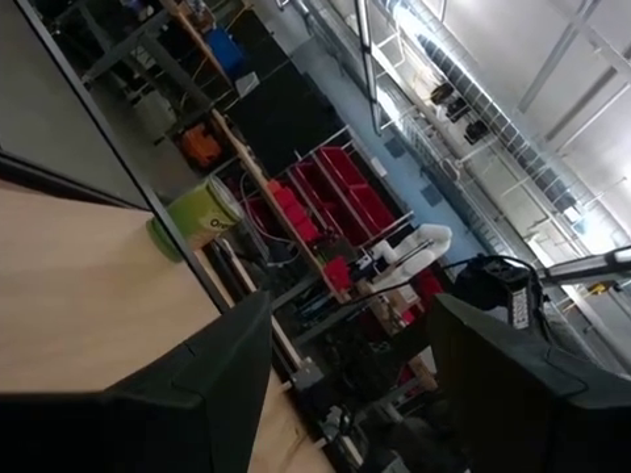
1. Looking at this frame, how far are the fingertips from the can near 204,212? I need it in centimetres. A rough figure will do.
44 centimeters
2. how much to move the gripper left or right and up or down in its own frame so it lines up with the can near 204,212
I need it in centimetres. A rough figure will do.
15 centimeters to the left, 9 centimeters down
